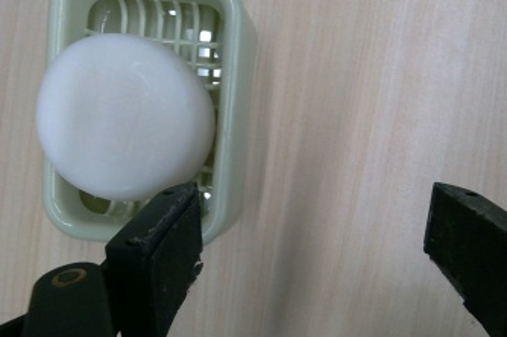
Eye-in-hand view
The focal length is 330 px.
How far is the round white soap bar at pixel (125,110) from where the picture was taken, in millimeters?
121 mm
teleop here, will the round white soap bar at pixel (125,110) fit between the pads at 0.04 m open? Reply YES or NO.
NO
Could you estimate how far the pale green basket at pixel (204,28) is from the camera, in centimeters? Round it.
16 cm
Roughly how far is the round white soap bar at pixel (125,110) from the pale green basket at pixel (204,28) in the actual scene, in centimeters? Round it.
6 cm
